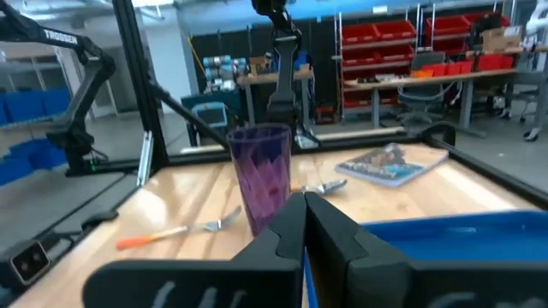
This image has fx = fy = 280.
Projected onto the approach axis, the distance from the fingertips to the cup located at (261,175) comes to 23.4 cm.
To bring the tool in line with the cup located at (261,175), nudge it left.
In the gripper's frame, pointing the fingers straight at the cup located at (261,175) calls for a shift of 2.9 cm left and 9.7 cm down.
